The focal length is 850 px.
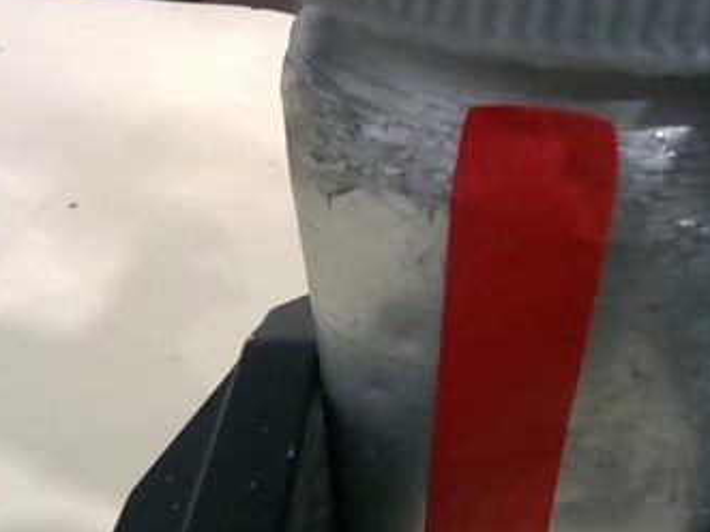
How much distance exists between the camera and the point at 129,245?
0.390 m

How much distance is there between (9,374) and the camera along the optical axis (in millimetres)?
319

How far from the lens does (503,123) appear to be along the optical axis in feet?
0.176

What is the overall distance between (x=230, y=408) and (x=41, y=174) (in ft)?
1.301

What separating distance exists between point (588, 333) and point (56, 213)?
385 millimetres

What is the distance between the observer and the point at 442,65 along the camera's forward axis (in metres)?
0.055

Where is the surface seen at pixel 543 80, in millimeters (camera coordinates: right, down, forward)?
(12, -12, 53)

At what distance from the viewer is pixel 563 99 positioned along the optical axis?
5.3 centimetres

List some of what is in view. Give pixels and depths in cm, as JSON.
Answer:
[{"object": "jar", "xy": [575, 455], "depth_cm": 6.0}]

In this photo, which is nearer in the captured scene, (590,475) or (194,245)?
(590,475)

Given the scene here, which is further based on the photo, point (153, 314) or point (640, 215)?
point (153, 314)

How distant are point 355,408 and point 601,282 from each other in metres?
0.023

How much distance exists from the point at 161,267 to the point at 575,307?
337mm

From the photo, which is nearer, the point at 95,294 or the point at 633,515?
the point at 633,515

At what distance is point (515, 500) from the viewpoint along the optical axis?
0.208 feet

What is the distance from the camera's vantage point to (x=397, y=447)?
0.066m

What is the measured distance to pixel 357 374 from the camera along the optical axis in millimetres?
66

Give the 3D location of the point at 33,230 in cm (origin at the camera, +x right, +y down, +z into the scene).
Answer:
(-14.2, -1.6, 39.5)
